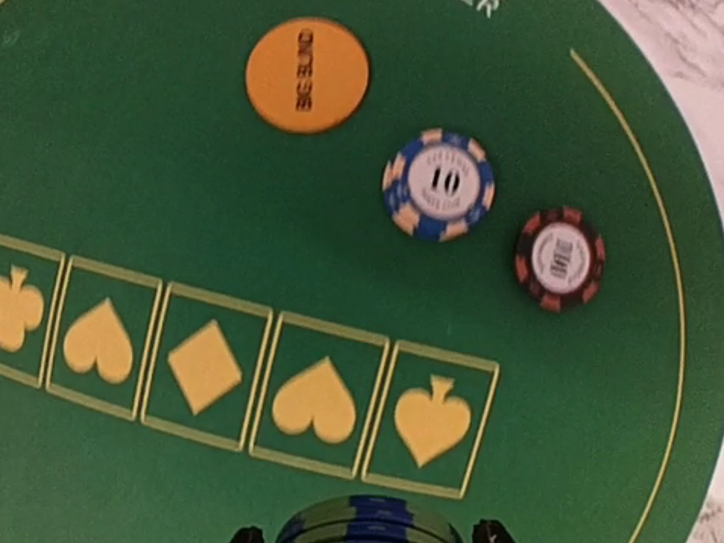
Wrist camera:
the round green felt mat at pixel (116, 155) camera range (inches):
7.6
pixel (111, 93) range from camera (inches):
7.7
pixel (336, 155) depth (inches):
7.9
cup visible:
no
